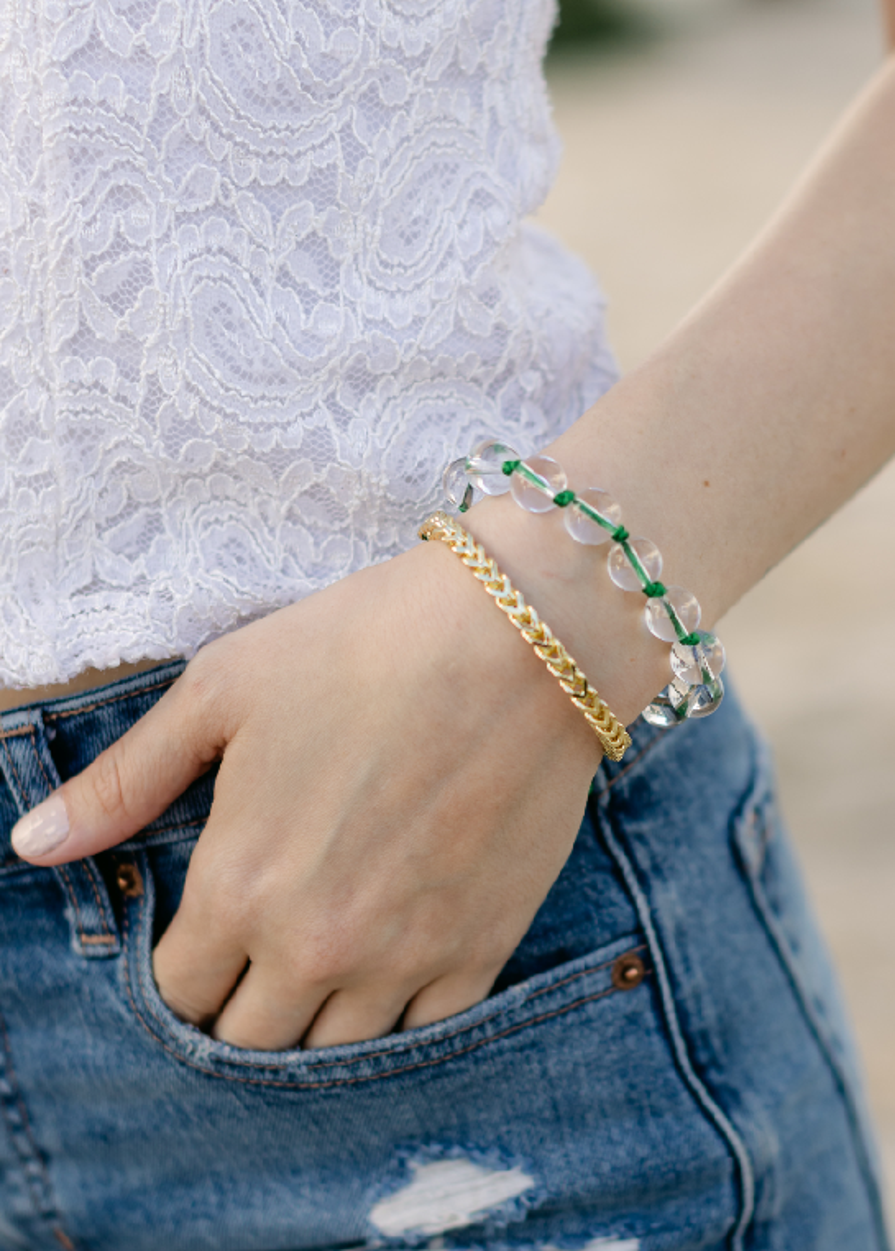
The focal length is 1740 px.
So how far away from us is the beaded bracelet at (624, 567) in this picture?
Around 14.0 inches.
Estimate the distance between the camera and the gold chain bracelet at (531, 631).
About 13.8 inches from the camera.
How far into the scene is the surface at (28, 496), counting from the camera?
Roughly 14.7 inches.
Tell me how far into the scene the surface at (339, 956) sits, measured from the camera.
14.3 inches or so.
